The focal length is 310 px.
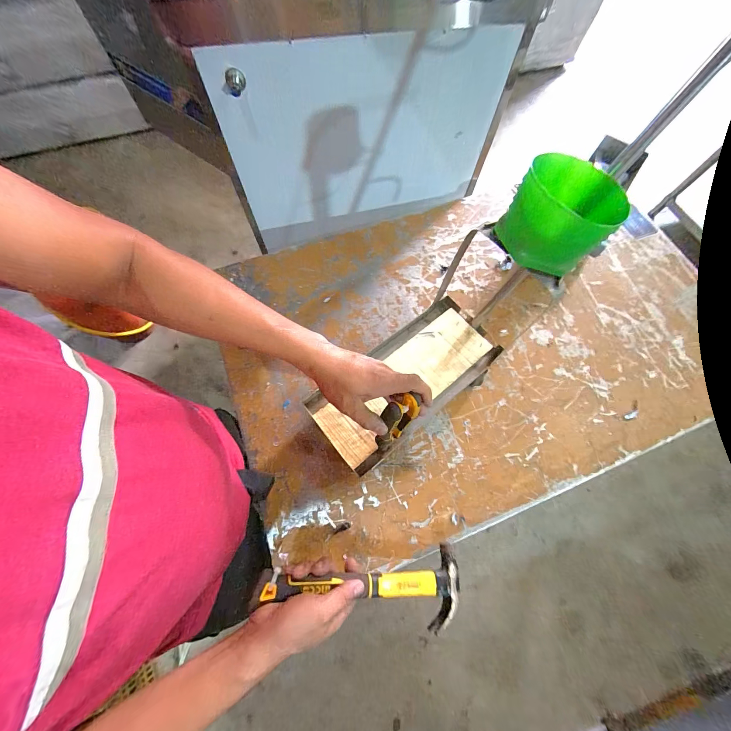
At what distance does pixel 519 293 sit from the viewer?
75.0cm

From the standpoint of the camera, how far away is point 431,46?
0.557 m

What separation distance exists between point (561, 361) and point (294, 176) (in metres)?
0.796

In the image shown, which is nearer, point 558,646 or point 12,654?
point 12,654

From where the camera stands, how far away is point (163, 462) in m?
0.290

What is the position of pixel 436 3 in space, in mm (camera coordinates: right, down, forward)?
(111, -570, 483)

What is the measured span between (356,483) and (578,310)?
2.180 ft

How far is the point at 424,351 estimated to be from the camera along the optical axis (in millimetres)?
607

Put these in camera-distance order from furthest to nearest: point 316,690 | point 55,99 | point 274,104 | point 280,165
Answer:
point 55,99 > point 316,690 > point 280,165 > point 274,104

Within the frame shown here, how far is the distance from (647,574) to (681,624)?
6.66 inches

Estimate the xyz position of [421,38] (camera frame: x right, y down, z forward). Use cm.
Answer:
(9.9, -58.0, 54.4)

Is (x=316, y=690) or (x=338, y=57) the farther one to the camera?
(x=316, y=690)

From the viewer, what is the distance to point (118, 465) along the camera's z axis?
0.247 meters

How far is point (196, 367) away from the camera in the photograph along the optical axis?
1.480 meters

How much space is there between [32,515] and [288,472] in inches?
17.29

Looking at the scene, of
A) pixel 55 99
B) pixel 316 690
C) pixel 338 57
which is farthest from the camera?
pixel 55 99

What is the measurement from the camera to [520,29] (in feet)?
1.805

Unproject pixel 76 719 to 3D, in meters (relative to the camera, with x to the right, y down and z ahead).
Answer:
(-0.234, 0.287, 0.249)

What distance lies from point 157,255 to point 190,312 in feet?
0.215

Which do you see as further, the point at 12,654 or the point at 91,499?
the point at 91,499

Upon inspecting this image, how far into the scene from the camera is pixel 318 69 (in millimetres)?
574

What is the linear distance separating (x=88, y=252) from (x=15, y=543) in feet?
0.773

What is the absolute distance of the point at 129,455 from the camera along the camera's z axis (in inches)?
10.19
